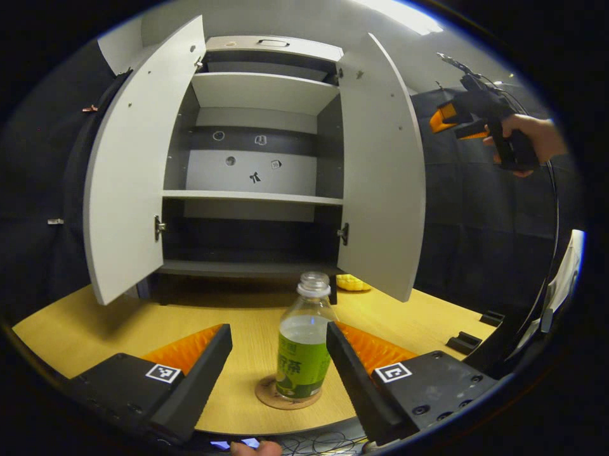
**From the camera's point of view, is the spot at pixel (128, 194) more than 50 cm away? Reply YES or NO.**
NO

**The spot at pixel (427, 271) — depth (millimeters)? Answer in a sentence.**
From where the picture was taken, the spot at pixel (427, 271) is about 1144 mm away.

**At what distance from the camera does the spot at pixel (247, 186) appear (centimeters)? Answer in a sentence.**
The estimated depth of the spot at pixel (247, 186) from the camera is 71.7 cm.

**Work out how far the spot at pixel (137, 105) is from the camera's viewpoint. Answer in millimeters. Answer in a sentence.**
The camera sees the spot at pixel (137, 105) at a depth of 190 mm.

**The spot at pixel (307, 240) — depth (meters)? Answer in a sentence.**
The z-distance from the camera to the spot at pixel (307, 240) is 0.767 m.

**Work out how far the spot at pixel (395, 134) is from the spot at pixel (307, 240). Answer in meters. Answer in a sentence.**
Measured point to point, the spot at pixel (395, 134) and the spot at pixel (307, 240) are 0.537 m apart.

